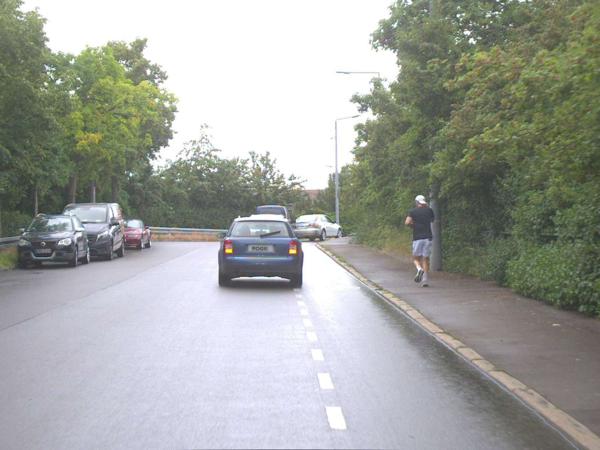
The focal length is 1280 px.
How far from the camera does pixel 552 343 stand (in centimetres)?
1439

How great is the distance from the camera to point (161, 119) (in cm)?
6395

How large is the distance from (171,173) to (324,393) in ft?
216

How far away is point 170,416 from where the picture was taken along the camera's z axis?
30.6ft

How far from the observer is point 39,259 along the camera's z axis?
118 ft

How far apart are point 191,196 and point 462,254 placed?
153 feet

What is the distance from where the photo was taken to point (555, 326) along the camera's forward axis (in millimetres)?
16289

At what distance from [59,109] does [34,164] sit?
290 centimetres

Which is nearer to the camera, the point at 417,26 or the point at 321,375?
the point at 321,375

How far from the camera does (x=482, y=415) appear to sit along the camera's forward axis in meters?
9.56

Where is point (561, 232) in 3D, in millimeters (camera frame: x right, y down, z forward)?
(4302, 119, 21253)

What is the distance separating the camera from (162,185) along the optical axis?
248 ft

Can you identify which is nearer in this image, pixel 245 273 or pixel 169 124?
pixel 245 273

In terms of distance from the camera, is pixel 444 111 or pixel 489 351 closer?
pixel 489 351

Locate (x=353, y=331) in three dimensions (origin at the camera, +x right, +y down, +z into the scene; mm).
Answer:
(673, 1340, 16282)

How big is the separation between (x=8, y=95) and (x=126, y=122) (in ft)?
61.9

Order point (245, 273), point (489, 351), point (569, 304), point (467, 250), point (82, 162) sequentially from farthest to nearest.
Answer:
point (82, 162)
point (467, 250)
point (245, 273)
point (569, 304)
point (489, 351)

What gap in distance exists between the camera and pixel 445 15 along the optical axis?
2928 centimetres

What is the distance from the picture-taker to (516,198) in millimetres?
24577

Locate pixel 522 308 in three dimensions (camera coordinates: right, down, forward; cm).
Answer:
(329, 123, 1907)

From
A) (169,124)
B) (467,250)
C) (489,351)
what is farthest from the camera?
(169,124)

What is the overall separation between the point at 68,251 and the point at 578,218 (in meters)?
19.9

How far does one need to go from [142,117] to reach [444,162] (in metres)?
26.6
